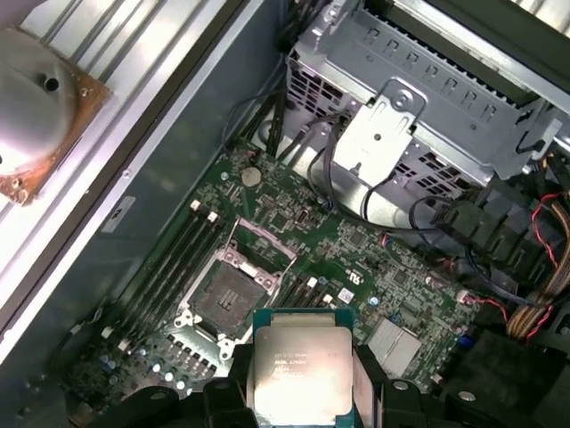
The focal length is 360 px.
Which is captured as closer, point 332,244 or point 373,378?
point 373,378

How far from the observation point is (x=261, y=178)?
360 mm

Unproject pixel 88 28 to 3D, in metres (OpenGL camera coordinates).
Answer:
(-0.220, 0.213, -0.395)

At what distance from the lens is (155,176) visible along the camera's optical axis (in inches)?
9.83

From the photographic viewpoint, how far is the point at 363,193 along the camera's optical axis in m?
0.38

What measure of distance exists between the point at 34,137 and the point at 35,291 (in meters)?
0.21

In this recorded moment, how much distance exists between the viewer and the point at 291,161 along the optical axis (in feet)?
1.24

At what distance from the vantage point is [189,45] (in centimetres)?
39.3

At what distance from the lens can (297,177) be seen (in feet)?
1.19

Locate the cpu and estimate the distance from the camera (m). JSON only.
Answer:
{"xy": [301, 368], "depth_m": 0.152}

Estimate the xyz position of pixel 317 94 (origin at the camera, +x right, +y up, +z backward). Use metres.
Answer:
(0.032, 0.113, -0.325)

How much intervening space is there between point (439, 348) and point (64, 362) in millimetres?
358

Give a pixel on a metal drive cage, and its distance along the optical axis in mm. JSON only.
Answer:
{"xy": [419, 79], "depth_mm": 286}

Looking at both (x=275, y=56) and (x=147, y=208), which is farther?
(x=275, y=56)

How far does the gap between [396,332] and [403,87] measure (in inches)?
8.86

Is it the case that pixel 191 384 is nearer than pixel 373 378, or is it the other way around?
pixel 373 378

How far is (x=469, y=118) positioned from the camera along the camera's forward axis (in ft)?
0.93

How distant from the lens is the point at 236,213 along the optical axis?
35.9cm

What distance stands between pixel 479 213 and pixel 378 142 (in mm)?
100
